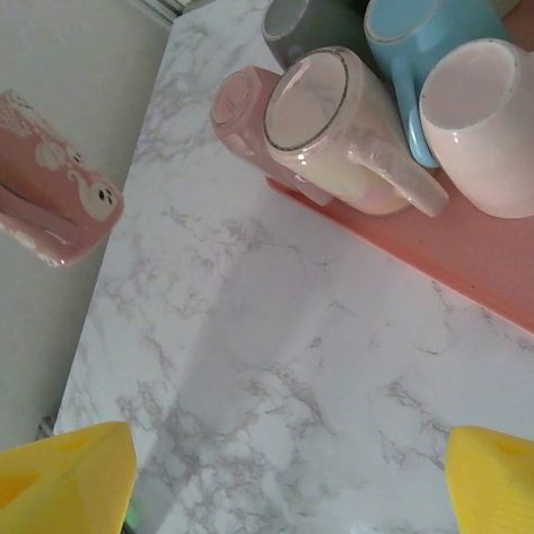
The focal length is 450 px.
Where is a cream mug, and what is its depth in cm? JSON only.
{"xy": [331, 124], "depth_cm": 27.4}
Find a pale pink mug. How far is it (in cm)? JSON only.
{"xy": [55, 203], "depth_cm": 31.5}
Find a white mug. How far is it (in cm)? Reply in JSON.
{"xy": [505, 130], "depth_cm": 22.6}
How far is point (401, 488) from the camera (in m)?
0.315
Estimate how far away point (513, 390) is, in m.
0.281
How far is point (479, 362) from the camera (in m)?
0.298
